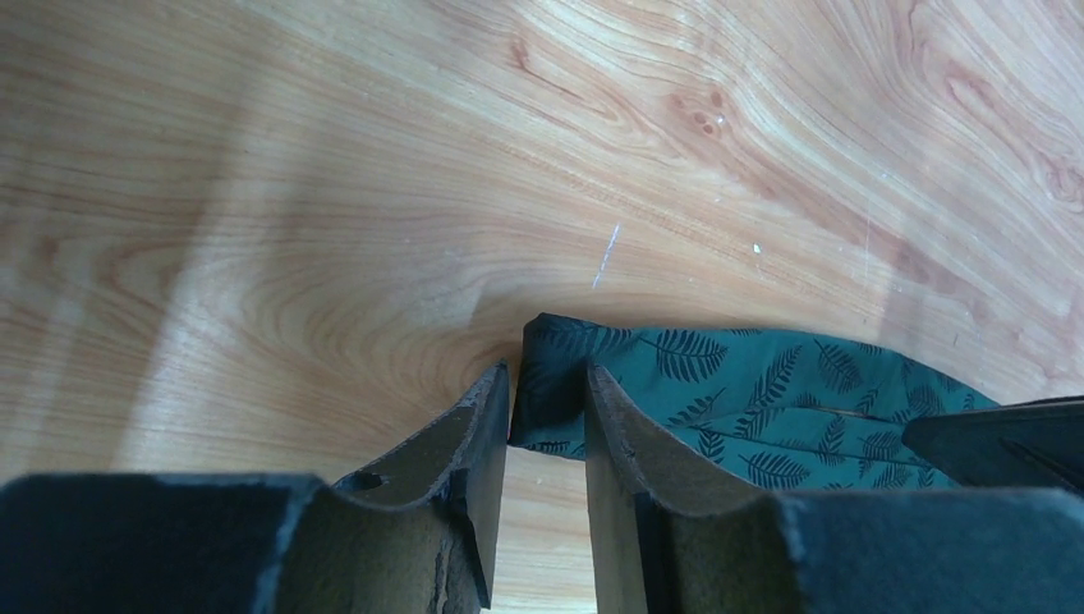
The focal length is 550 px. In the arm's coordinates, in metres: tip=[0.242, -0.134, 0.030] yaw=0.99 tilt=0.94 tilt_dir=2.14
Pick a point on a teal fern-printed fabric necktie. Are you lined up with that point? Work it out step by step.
Teal fern-printed fabric necktie: at (791, 403)
Spot straight below the gripper: (523, 369)
Offset right in the image ≈ 0.123 m
Offset up in the image ≈ -0.023 m
Image right, in the arm's axes = (cos(yaw), sin(yaw)) = (cos(0.99), sin(0.99)) = (0.549, 0.836)
Image up, in the arm's axes = (-sin(yaw), cos(yaw)) = (-0.836, 0.549)
Move = offset right * image right + offset up * image up = 0.123 * (0.549, 0.836) + (-0.023) * (-0.836, 0.549) = (0.087, 0.090) m
Target = tip + move = (0.242, -0.134) + (0.087, 0.090) = (0.329, -0.044) m
Length of the move = sqrt(0.087^2 + 0.090^2) = 0.125 m
Lined up (within 0.02 m)? 0.125 >= 0.02, so no
